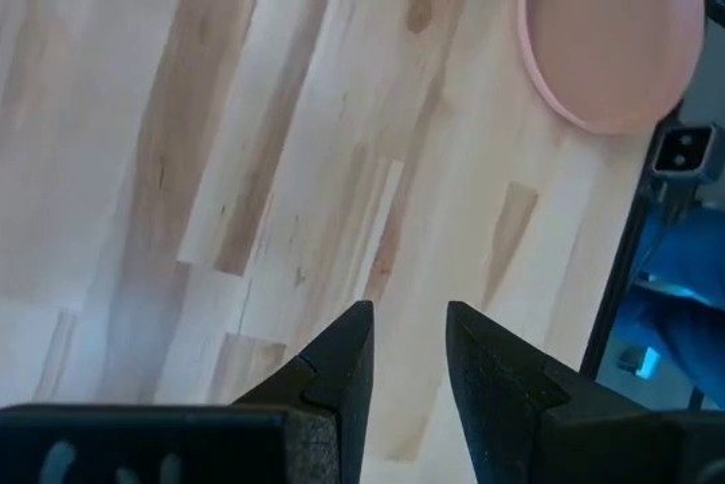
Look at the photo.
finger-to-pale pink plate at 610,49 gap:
38.2 centimetres.
